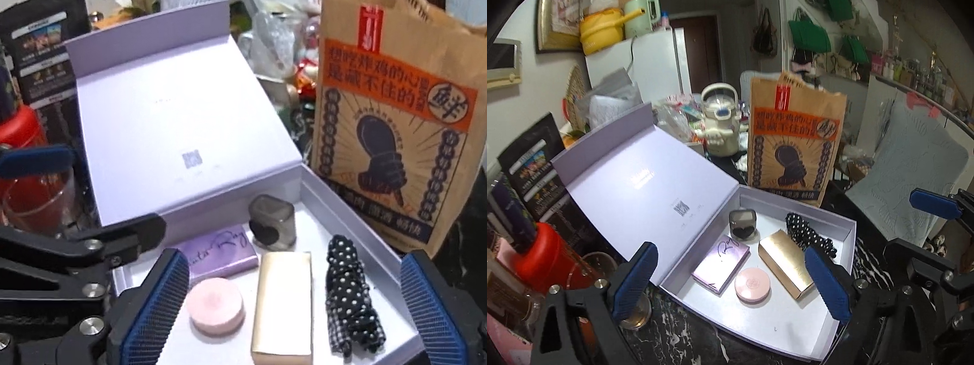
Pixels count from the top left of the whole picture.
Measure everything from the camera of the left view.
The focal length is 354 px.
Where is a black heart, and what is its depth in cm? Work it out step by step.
Position in the image: (272, 219)
Edges: (249, 224), (294, 221)
Apparent span = sqrt((294 - 249)**2 + (224 - 221)**2) = 45 px
Real span ~ 4.6 cm
Distance = focal length * real span / apparent span = 354 * 4.6 / 45 = 36.2 cm
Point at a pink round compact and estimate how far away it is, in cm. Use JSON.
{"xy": [217, 306], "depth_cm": 28.0}
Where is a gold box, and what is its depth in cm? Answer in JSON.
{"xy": [284, 308], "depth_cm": 25.9}
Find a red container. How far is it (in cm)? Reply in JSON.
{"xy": [16, 134], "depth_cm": 30.3}
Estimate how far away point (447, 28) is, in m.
0.219
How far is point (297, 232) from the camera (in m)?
0.376
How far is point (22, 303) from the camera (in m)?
0.080
